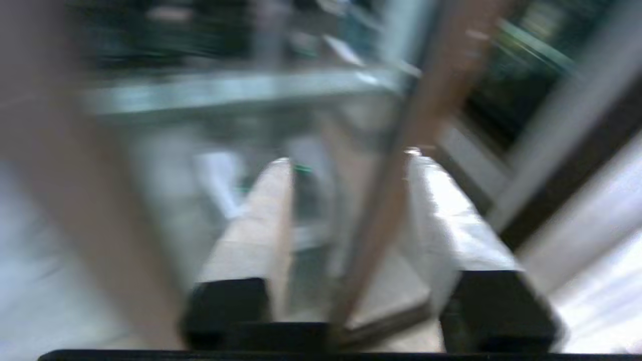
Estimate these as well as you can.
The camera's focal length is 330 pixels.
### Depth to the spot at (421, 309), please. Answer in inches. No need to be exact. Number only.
45

